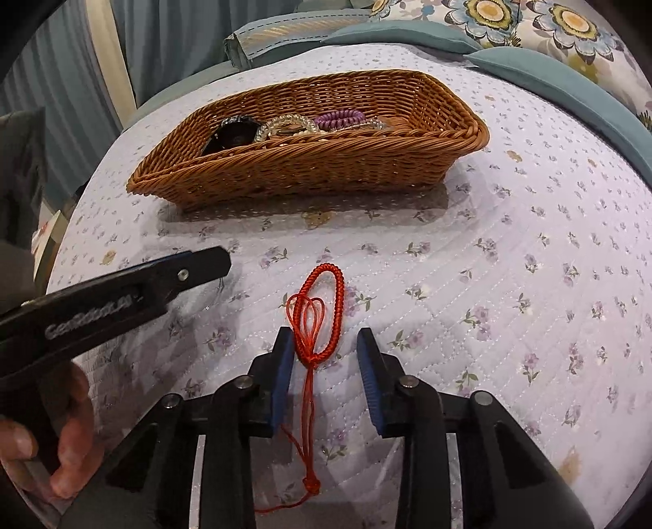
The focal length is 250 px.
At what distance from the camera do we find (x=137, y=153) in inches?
13.88

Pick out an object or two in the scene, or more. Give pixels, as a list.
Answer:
- red braided cord bracelet (318, 309)

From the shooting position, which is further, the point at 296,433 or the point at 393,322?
the point at 393,322

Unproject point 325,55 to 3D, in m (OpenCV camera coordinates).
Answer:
(0.003, -0.702, 0.590)

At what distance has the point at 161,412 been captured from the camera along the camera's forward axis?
0.059 meters

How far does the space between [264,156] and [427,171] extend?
10.3 centimetres

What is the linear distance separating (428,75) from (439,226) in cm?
18.3

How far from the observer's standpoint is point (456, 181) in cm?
17.5

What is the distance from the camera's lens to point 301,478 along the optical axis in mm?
83

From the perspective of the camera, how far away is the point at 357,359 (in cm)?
11.1

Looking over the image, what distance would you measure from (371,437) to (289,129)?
0.710ft

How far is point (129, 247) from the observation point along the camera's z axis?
0.187 m

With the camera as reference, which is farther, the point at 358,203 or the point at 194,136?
the point at 194,136

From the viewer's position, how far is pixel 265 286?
0.480ft

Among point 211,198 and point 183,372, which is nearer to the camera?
point 183,372

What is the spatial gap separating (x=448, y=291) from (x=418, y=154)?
0.258 ft

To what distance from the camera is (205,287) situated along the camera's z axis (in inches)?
5.90

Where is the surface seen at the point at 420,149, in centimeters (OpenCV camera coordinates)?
(5.1, -6.4, 11.3)
